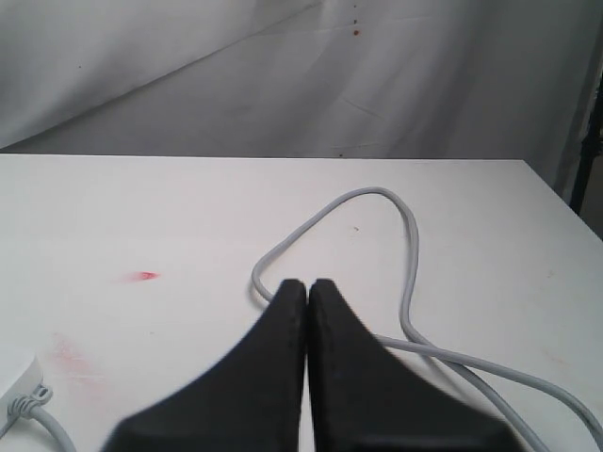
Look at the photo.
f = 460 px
Question: How much more distant from the viewpoint is pixel (x=43, y=189) than pixel (x=129, y=254)?
Answer: 11.2 cm

Question: Would you say pixel (x=486, y=386) or the table at (x=142, y=208) is farther from the camera?
Answer: the table at (x=142, y=208)

Question: For pixel (x=53, y=433) and pixel (x=573, y=240), which is farther from the camera?
Answer: pixel (x=573, y=240)

Question: At what distance from the camera does pixel (x=154, y=166) appear?
Answer: 64.7 cm

Question: Find the depth of pixel (x=97, y=301).
Answer: 40.6 cm

Question: Taking depth into account, what's the distance between pixel (x=43, y=189) and the table at (x=142, y=208)?
Answer: 13.8 cm

